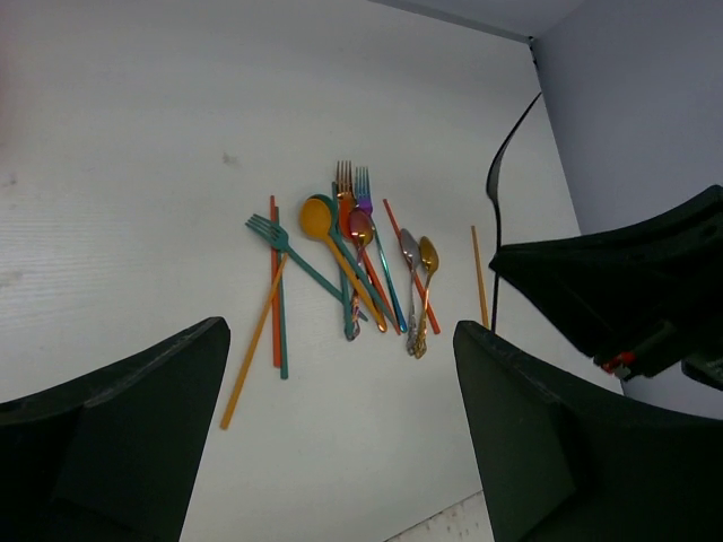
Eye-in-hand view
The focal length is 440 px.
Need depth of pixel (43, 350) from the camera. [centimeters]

36.0

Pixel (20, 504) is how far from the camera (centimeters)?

6.2

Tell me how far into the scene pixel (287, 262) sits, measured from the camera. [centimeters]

48.8

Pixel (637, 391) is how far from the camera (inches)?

31.0

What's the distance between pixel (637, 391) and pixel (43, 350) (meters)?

0.889

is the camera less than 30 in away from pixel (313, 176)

yes

